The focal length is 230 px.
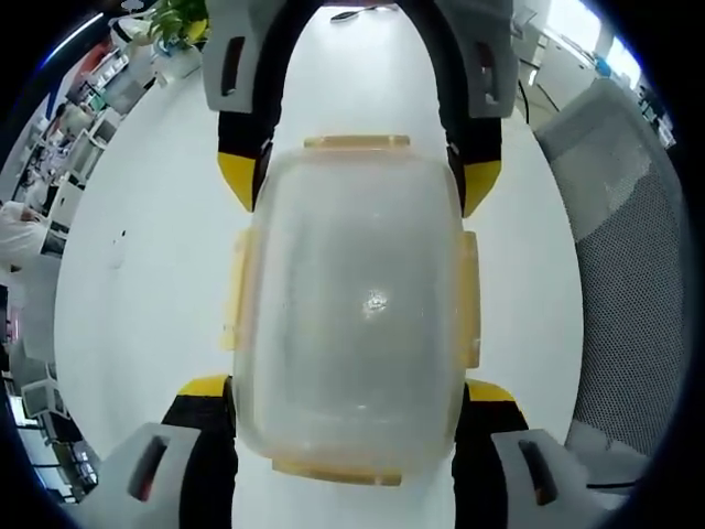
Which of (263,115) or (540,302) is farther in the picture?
(540,302)

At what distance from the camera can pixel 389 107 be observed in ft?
0.716

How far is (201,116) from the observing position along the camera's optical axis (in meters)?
0.273

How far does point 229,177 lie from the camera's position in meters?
0.097

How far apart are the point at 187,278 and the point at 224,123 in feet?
0.577

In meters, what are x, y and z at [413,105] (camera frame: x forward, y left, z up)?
(0.216, -0.076, 0.199)

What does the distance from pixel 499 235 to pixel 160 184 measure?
425 mm

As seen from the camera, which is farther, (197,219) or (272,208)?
(197,219)

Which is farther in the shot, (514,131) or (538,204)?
(514,131)

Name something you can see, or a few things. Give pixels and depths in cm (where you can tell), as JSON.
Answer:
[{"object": "clear plastic food container", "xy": [358, 320]}, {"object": "grey mesh chair", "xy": [627, 287]}, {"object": "end latch", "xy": [355, 143], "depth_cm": 13.1}, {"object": "side latch", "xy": [236, 292]}, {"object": "white tabletop", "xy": [144, 287]}]

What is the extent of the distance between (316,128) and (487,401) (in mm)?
273

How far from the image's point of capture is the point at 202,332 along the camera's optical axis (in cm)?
17.8

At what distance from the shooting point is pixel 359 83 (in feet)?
0.780

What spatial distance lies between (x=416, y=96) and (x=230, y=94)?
256mm

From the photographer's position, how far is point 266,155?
0.324 ft

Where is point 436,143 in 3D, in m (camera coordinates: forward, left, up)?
(0.198, -0.088, 0.131)

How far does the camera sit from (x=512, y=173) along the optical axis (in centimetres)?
18.3

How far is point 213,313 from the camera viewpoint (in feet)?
0.594
